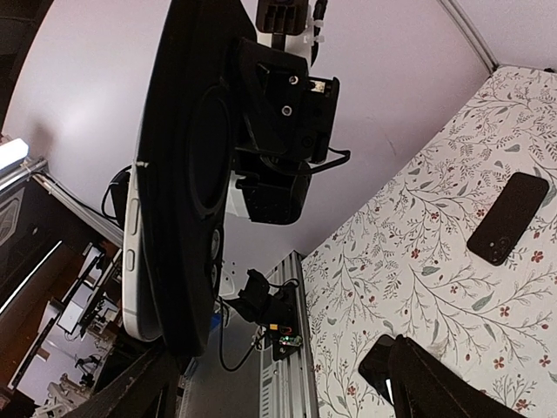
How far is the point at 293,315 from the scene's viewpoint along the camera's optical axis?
0.591m

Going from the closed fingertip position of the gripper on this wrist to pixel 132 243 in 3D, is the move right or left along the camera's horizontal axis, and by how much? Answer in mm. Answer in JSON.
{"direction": "left", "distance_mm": 51}

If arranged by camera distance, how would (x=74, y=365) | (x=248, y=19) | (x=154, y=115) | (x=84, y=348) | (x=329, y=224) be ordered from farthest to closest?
(x=84, y=348), (x=74, y=365), (x=329, y=224), (x=248, y=19), (x=154, y=115)

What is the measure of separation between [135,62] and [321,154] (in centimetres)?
58.8

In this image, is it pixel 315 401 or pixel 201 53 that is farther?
pixel 315 401

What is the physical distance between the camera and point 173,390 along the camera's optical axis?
0.284 feet

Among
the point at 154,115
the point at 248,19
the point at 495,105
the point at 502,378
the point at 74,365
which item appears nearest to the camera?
the point at 154,115

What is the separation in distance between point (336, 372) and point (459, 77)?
702 millimetres

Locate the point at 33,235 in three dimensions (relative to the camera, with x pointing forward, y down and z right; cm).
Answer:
(351.2, 43.3, -383.8)

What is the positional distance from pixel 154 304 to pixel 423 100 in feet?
2.348

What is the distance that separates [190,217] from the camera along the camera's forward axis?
10.6 centimetres

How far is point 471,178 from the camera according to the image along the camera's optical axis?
434mm

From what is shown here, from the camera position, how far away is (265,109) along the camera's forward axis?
0.509ft

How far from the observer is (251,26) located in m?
0.131

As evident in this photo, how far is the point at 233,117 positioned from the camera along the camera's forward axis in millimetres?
139

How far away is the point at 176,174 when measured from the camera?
94 millimetres

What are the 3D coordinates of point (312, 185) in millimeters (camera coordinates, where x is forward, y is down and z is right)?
(719, -53, 78)

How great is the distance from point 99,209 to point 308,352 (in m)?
0.656

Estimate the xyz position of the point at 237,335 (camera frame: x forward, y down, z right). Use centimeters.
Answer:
(74.1, 34.2, -11.5)

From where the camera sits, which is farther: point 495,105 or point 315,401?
point 495,105

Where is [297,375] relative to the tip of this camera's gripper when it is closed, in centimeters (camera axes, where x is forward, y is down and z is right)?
(38.2, 24.9, 2.9)

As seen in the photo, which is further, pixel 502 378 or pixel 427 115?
pixel 427 115

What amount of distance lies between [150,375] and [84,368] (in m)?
3.829

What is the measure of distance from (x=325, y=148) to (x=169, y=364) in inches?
6.41

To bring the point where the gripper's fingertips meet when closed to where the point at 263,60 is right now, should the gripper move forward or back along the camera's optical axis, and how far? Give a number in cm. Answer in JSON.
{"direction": "forward", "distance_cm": 5.0}

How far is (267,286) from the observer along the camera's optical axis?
1.918 feet

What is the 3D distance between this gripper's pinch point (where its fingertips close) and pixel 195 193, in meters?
0.068
